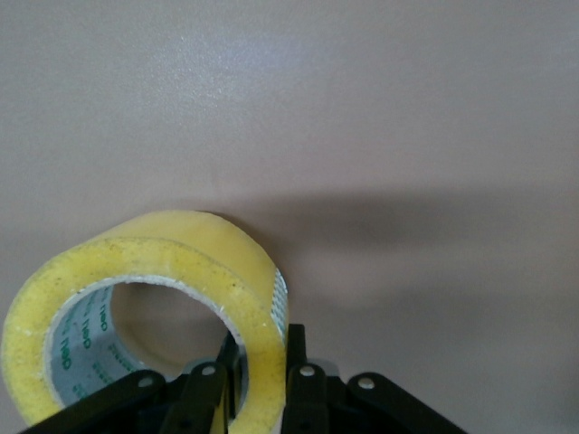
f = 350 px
Depth reading at the tape at [155, 299] (inches)?
Answer: 7.4 in
Looking at this photo, would you say pixel [345, 284] is nearer to the camera than pixel [189, 219]? (yes/no)
Answer: no
How distant is pixel [345, 284] from the tape at [155, 299] (inches)?
Answer: 4.1 in
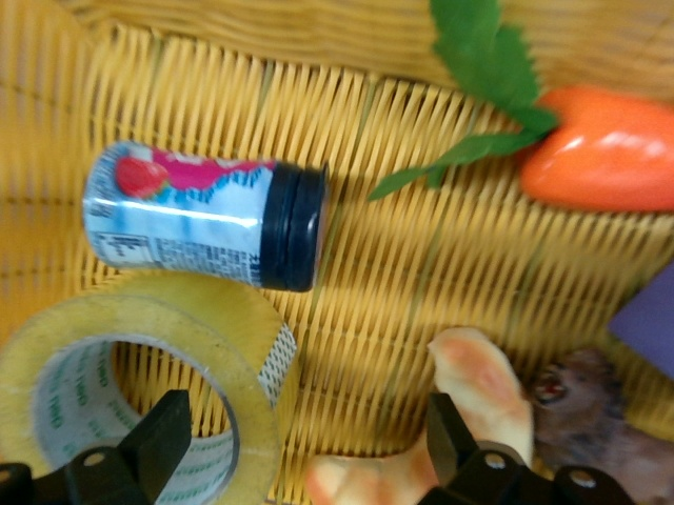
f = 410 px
Depth reading at the peach-coloured toy at [475, 389] (inches)?
Answer: 6.5 in
Looking at this photo, would you say pixel [122, 78] is nearer to the camera than pixel [291, 270]? (yes/no)
Answer: no
How distant is pixel [317, 287] from pixel [30, 150] (inches)?
Answer: 5.1 in
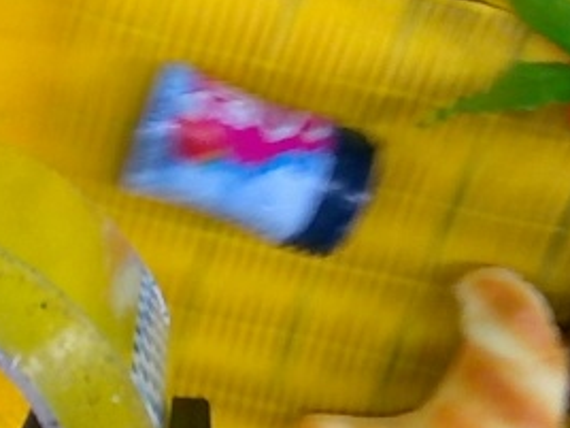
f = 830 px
Depth reading at the small black jar at [254, 158] (inches)?
Answer: 10.5 in
Looking at this photo, would you say pixel [24, 173] is nearer to the camera than the toy croissant at [464, 399]? (yes/no)
Answer: yes
How distant is the small black jar at [254, 158] from the toy croissant at [464, 399] (inches)?
Answer: 5.4 in
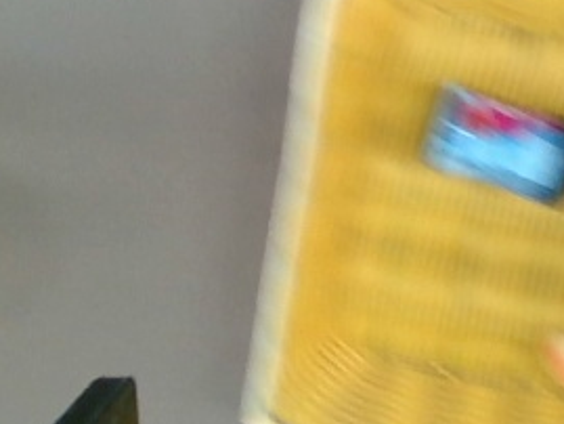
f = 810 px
Depth reading at pixel [510, 13] (inches)?
Answer: 16.1 in
Looking at this photo, would you say pixel [514, 179] is nearer to the camera than pixel [456, 372]? (yes/no)
Answer: yes
How distant is pixel [456, 372] from pixel [193, 30] (inches)?
Answer: 10.2 in
